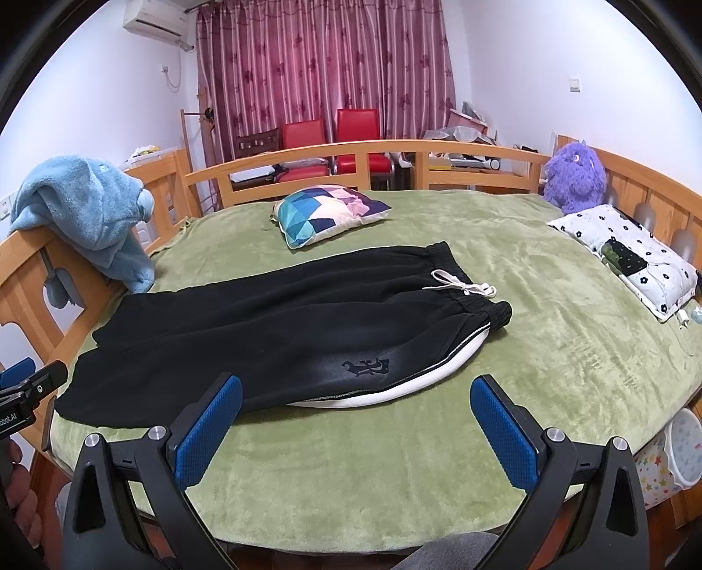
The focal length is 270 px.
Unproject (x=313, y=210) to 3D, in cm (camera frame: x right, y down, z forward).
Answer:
(-13.1, -27.0, 79.4)

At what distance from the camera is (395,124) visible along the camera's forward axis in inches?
83.23

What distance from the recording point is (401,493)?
25.2cm

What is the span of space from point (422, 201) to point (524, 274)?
57.9cm

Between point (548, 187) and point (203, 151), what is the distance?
2.915 m

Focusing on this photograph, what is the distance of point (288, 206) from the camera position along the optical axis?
0.843m

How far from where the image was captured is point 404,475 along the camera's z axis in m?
0.271

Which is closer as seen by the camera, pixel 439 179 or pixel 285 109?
pixel 439 179

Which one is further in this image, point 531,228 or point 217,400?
point 531,228

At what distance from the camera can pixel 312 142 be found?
2.023 m

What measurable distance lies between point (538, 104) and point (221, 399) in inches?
82.46

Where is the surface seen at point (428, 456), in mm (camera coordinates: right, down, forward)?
(90, 196, 288)

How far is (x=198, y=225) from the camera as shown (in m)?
1.075

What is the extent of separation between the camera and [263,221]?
1.007 m

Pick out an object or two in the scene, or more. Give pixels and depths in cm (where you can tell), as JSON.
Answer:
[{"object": "flowered pillow", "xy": [628, 259]}, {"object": "dark emblem", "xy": [367, 366], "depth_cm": 39.6}, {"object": "purple plush toy", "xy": [575, 176]}]

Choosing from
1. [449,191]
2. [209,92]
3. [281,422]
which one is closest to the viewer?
[281,422]

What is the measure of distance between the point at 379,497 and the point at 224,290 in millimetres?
552

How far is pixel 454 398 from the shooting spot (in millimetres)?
354
